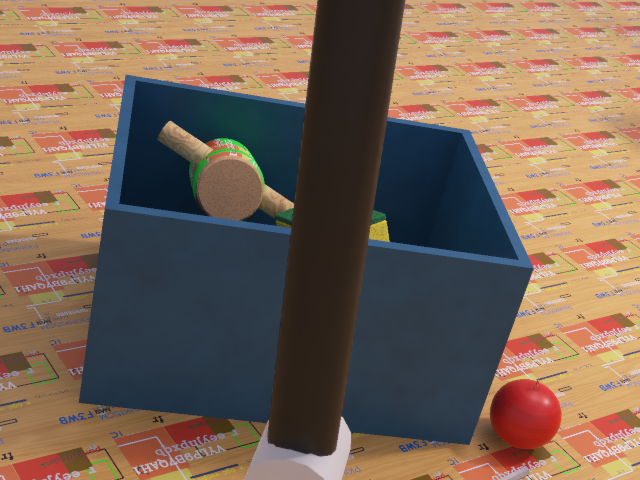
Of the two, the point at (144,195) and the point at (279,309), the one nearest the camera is the point at (279,309).
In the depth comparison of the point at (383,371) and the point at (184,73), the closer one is the point at (383,371).
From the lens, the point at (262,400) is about one hundred ten centimetres away.
